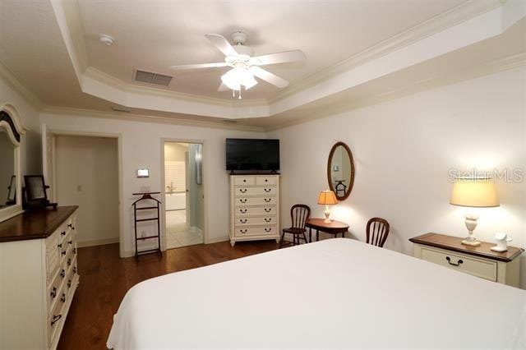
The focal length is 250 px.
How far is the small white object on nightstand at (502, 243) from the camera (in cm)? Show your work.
Edges: (504, 232), (498, 252)
Actual span ≈ 16.6 cm
Apparent span = sqrt((504 - 498)^2 + (252 - 232)^2) = 21 px
Distance from the camera = focal length * actual span / apparent span = 250 * 16.6 / 21 = 197.6 cm
